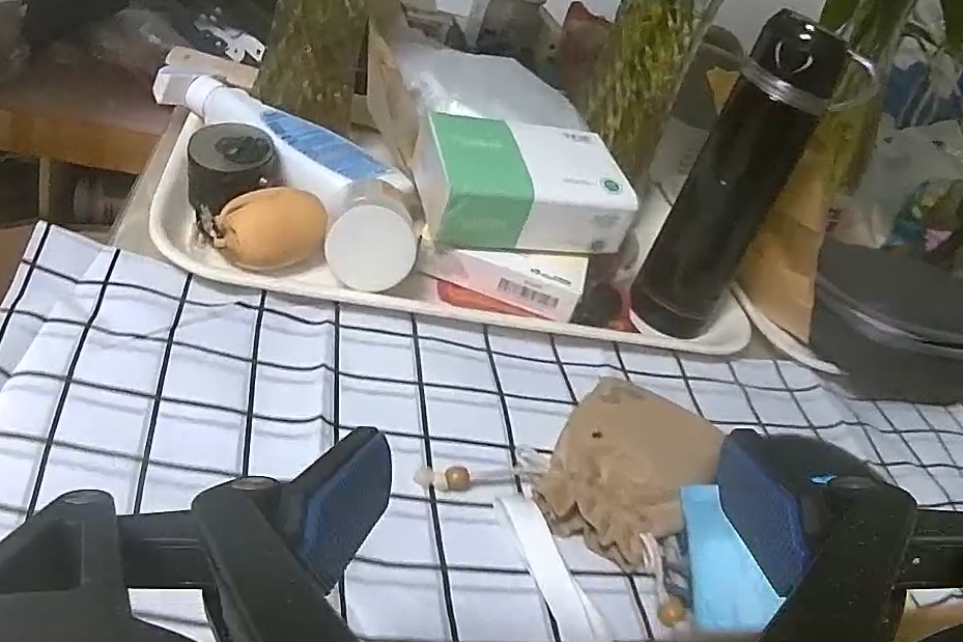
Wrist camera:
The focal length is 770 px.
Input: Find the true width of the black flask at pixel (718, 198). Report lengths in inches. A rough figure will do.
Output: Approximately 2 in
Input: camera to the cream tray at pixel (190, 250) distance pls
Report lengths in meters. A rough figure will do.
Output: Approximately 0.41 m
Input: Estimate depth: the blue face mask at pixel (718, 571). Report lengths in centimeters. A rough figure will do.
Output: Approximately 32 cm
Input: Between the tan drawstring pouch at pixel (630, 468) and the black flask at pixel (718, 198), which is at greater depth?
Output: The black flask
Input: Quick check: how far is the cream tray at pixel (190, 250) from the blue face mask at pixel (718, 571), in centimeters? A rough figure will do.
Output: Approximately 33 cm
